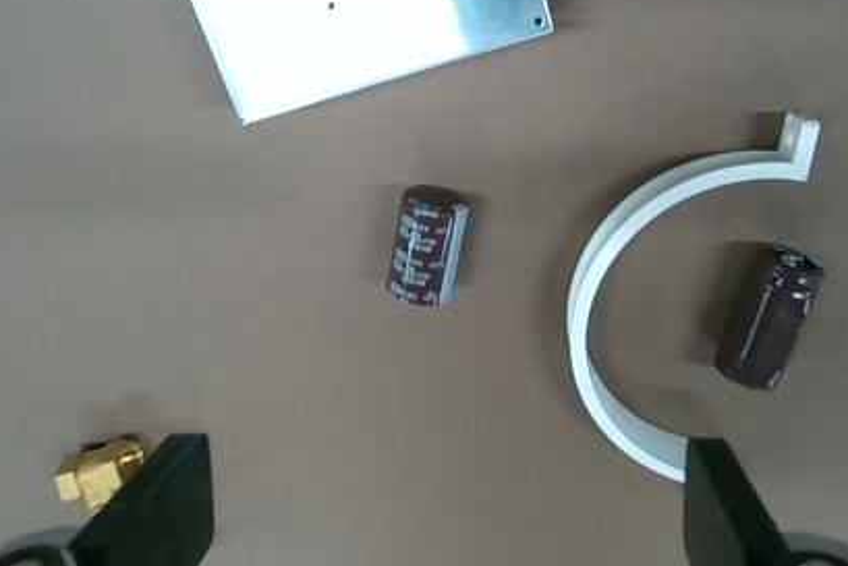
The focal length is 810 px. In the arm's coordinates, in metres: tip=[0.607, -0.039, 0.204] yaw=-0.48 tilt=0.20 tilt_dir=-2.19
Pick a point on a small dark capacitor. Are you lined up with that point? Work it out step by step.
Small dark capacitor: pixel (434, 214)
Going straight down, the gripper lands at: (486, 184)
Offset right in the picture: about -0.021 m
Offset up in the picture: about -0.004 m
Picture right, in the arm's axes = (cos(yaw), sin(yaw)) = (cos(-0.48), sin(-0.48)) = (0.887, -0.462)
Picture up, in the arm's axes = (-sin(yaw), cos(yaw)) = (0.462, 0.887)
Move = offset right * picture right + offset up * picture up = -0.021 * (0.887, -0.462) + (-0.004) * (0.462, 0.887) = (-0.020, 0.006) m
Target = tip + move = (0.607, -0.039) + (-0.020, 0.006) = (0.587, -0.033) m
Distance to move = sqrt((-0.020)^2 + 0.006^2) = 0.021 m
Lined up (within 0.02 m)? 0.021 >= 0.02, so no
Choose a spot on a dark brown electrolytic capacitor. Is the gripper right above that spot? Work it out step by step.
Dark brown electrolytic capacitor: pixel (770, 312)
Going straight down, the gripper lands at: (486, 184)
Offset right in the picture: about 0.123 m
Offset up in the picture: about -0.053 m
Picture right, in the arm's axes = (cos(yaw), sin(yaw)) = (cos(-0.48), sin(-0.48)) = (0.887, -0.462)
Picture up, in the arm's axes = (-sin(yaw), cos(yaw)) = (0.462, 0.887)
Move = offset right * picture right + offset up * picture up = 0.123 * (0.887, -0.462) + (-0.053) * (0.462, 0.887) = (0.085, -0.104) m
Target = tip + move = (0.607, -0.039) + (0.085, -0.104) = (0.692, -0.143) m
Distance to move = sqrt(0.085^2 + (-0.104)^2) = 0.134 m
Lined up (within 0.02 m)? 0.134 >= 0.02, so no
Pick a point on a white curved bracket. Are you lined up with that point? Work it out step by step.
White curved bracket: pixel (660, 448)
Going straight down, the gripper lands at: (486, 184)
Offset right in the picture: about 0.080 m
Offset up in the picture: about -0.131 m
Picture right, in the arm's axes = (cos(yaw), sin(yaw)) = (cos(-0.48), sin(-0.48)) = (0.887, -0.462)
Picture up, in the arm's axes = (-sin(yaw), cos(yaw)) = (0.462, 0.887)
Move = offset right * picture right + offset up * picture up = 0.080 * (0.887, -0.462) + (-0.131) * (0.462, 0.887) = (0.010, -0.153) m
Target = tip + move = (0.607, -0.039) + (0.010, -0.153) = (0.617, -0.192) m
Distance to move = sqrt(0.010^2 + (-0.153)^2) = 0.153 m
Lined up (within 0.02 m)? 0.153 >= 0.02, so no
